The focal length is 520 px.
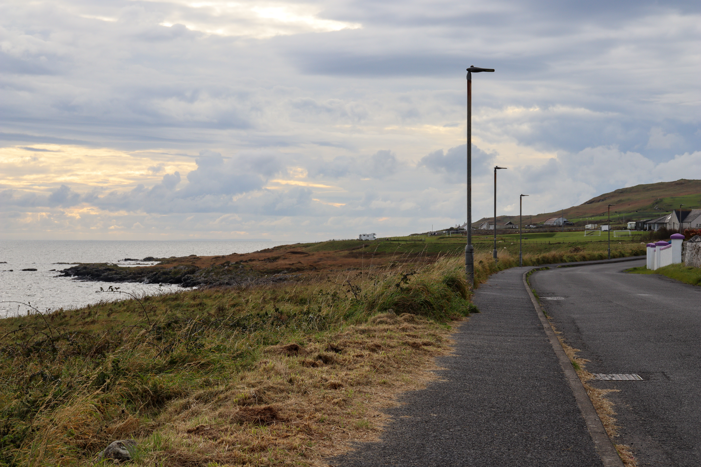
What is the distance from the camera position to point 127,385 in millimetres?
5699

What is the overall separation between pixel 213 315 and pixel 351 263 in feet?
149

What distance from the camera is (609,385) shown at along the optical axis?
6691 millimetres

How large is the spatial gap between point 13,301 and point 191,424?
6.85m

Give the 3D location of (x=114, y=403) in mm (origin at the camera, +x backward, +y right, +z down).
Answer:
(-5238, -2373, 1712)

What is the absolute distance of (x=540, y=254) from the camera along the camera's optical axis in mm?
55938

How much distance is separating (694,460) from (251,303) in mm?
14307

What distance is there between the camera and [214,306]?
870 inches

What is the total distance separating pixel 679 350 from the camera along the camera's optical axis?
29.1 ft

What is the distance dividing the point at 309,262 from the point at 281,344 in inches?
2325

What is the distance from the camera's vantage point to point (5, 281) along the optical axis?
53.8m

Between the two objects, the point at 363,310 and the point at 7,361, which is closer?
the point at 7,361

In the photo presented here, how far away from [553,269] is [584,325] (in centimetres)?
3288

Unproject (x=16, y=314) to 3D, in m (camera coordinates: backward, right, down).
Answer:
(-28.16, -18.07, 4.37)

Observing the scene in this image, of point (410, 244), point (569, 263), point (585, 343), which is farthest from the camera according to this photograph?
point (410, 244)

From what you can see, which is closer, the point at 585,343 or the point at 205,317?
the point at 585,343

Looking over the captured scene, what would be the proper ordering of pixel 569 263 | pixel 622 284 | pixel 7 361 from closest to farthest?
pixel 7 361 < pixel 622 284 < pixel 569 263

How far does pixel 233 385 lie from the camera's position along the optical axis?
557 cm

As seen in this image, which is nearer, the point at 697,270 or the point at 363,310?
the point at 363,310

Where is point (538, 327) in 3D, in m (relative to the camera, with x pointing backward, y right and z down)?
(-11.10, 4.01, 2.01)

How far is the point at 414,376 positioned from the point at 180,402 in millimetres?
2936

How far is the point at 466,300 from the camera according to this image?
14.3 metres

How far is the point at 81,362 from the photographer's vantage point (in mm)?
6996
